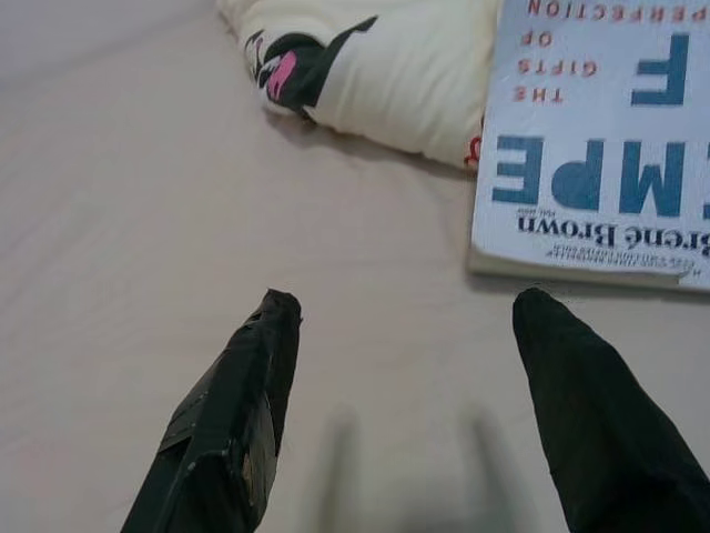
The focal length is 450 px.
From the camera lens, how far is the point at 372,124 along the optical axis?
1.087 ft

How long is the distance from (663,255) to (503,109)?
0.370 feet

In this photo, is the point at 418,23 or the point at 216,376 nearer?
the point at 216,376

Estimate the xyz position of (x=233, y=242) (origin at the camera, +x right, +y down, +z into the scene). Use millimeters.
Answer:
(-94, -18, 338)

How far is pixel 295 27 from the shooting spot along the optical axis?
412mm

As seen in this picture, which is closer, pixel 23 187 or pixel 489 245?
pixel 489 245

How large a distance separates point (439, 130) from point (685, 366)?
0.640 ft

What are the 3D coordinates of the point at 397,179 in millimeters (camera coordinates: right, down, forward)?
(28, -65, 341)

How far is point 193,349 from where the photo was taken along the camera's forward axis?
0.282 metres

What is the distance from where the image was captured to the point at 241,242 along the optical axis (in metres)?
0.336

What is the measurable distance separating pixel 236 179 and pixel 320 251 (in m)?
0.125

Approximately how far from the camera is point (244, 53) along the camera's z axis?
47.0 cm

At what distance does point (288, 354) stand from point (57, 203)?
44.0 centimetres

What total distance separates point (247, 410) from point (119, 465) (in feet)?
0.731

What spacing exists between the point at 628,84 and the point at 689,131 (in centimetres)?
3.8

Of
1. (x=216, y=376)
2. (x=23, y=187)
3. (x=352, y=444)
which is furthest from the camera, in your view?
(x=23, y=187)

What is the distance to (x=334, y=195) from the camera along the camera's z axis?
0.345 metres

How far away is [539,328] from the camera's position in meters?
0.095

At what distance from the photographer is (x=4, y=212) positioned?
439mm

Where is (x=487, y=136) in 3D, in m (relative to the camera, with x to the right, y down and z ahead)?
(0.071, -0.073, 0.253)

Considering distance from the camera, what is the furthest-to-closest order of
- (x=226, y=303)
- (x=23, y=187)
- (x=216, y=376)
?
1. (x=23, y=187)
2. (x=226, y=303)
3. (x=216, y=376)

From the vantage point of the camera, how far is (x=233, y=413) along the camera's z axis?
0.067m

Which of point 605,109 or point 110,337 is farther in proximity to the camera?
point 110,337
